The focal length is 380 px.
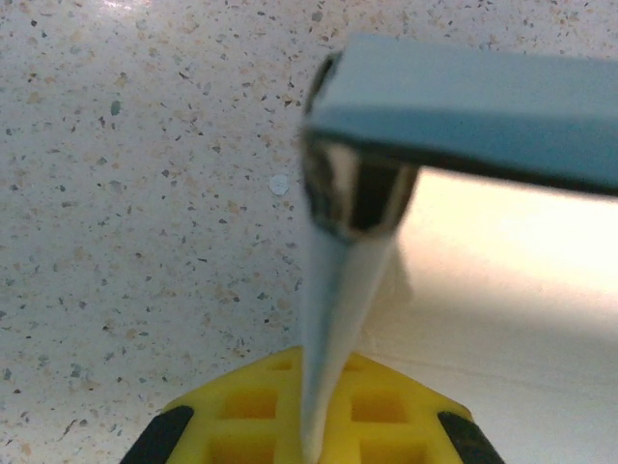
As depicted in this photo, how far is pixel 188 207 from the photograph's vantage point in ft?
0.433

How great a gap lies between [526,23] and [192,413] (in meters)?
0.198

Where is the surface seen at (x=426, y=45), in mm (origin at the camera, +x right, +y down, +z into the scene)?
(48, -76, 153)

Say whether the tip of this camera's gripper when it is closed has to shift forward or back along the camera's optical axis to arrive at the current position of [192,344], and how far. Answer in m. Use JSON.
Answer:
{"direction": "forward", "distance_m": 0.033}

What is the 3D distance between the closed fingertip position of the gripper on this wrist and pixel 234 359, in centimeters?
4.5

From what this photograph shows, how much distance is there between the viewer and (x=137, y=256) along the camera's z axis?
0.417 feet

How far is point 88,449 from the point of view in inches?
4.60

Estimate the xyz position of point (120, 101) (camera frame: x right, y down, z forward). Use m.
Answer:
(-0.067, -0.047, 0.133)

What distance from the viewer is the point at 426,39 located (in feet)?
0.514

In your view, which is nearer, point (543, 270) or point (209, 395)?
point (209, 395)

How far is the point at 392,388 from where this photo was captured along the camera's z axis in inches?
2.77

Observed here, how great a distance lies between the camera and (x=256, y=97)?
5.57 inches

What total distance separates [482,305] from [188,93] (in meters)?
0.132

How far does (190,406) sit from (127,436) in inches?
2.98

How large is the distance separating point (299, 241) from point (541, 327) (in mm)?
93

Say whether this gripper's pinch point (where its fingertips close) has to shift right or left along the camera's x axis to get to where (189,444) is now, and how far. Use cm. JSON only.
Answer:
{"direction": "left", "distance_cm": 1.9}

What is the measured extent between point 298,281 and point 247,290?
18 millimetres

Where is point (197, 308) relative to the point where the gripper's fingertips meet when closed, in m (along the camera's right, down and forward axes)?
(-0.039, -0.008, 0.035)

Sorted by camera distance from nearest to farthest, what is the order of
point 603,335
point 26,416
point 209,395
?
1. point 209,395
2. point 26,416
3. point 603,335

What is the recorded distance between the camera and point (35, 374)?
117 mm

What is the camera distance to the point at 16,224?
12.2 cm

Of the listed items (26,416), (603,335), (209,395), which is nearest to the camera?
(209,395)

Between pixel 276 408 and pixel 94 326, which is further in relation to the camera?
pixel 94 326

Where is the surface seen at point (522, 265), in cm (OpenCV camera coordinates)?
(7.9, 1.2, 13.7)

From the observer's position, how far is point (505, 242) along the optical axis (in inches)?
5.43

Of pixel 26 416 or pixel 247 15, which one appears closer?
pixel 26 416

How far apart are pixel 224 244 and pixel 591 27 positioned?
0.627ft
